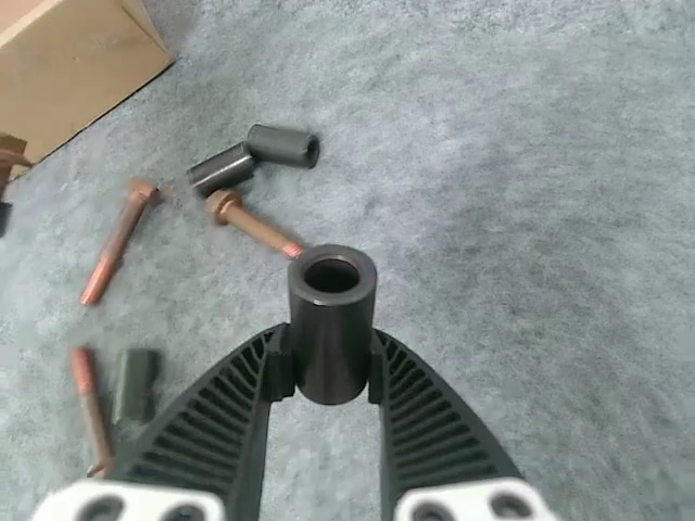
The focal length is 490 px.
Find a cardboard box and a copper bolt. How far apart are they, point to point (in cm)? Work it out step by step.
Cardboard box: pixel (76, 56), depth ≈ 26.2 cm
Copper bolt: pixel (143, 192), depth ≈ 26.3 cm
Gap in the image plane ≈ 8.1 cm
Depth gap = 26.3 − 26.2 = 0.1 cm
Straight-line distance = √(gap in the image plane² + depth gap²) = √(8.1² + 0.1²) = 8.1 cm
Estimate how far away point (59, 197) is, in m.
0.296
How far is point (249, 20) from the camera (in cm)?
29.6
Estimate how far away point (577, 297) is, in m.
0.203
